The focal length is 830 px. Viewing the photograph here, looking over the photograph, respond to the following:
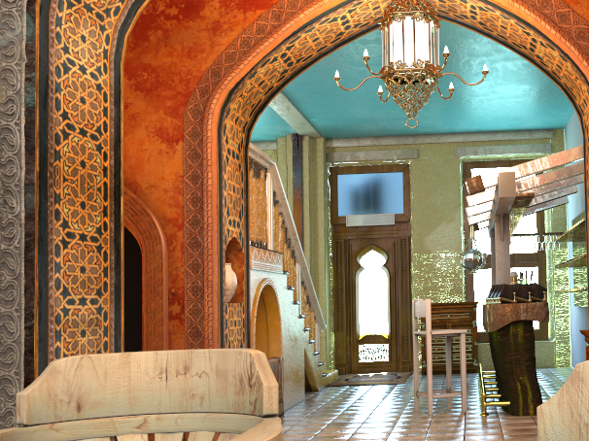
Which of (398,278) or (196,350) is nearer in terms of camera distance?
(196,350)

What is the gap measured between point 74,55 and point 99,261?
1269 mm

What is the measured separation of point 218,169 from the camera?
8.10m

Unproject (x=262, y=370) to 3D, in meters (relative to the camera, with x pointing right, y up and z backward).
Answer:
(-0.07, -0.37, -2.09)

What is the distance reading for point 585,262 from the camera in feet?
38.2

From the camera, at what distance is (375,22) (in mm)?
8845

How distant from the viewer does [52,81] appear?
5.12 metres

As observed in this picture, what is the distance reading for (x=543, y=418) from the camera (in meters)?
1.31

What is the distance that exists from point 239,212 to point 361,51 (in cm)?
298

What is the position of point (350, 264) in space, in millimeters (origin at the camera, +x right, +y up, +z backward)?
(1084, -840, -15752)

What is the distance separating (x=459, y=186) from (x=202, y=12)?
321 inches

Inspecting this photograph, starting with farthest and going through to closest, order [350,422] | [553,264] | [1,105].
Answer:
[553,264] > [350,422] > [1,105]

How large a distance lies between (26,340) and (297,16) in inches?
169

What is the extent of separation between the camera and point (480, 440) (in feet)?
23.9

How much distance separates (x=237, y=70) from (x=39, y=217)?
350 cm

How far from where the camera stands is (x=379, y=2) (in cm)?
836

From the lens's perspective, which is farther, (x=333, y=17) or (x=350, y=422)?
(x=350, y=422)

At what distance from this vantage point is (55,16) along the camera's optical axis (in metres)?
5.19

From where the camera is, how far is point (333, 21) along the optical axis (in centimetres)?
837

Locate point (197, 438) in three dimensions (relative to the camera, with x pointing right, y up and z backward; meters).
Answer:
(-0.24, -0.57, -2.22)

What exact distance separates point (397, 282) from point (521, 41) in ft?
25.8

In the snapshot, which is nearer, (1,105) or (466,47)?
(1,105)

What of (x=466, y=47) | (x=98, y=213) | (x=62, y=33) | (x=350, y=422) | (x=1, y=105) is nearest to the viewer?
(x=1, y=105)
